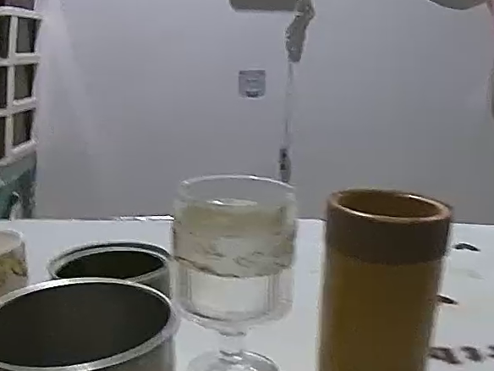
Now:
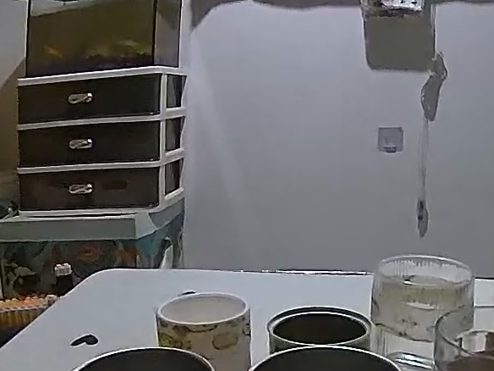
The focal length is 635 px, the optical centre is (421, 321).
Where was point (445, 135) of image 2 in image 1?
[311, 79]
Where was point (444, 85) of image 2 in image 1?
[311, 25]
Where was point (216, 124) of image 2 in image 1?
[73, 71]
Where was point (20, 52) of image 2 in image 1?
out of view
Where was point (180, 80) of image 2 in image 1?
[34, 24]
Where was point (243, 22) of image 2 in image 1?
out of view
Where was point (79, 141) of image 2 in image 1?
out of view
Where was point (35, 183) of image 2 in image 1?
out of view
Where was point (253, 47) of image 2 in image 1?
out of view
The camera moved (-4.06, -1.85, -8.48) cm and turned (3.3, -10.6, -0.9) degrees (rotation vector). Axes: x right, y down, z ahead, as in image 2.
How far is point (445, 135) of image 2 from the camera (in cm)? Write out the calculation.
Same point in image 1: (311, 79)
Lens distortion: too large to triangulate
Depth ≈ 135.3 cm
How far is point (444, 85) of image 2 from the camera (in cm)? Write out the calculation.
Same point in image 1: (311, 25)
Lens distortion: too large to triangulate
Depth ≈ 131.0 cm
